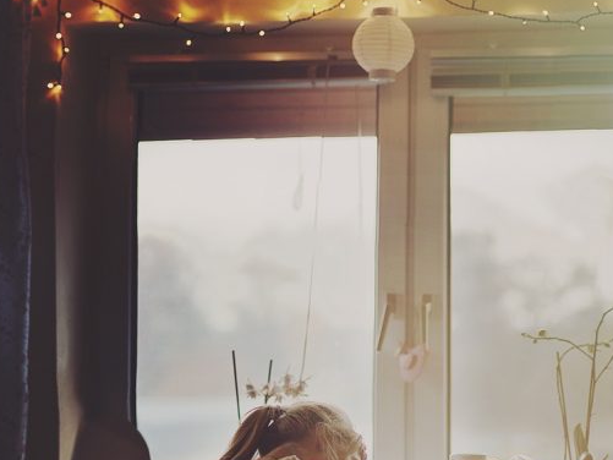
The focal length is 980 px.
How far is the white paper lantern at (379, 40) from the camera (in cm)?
264.5
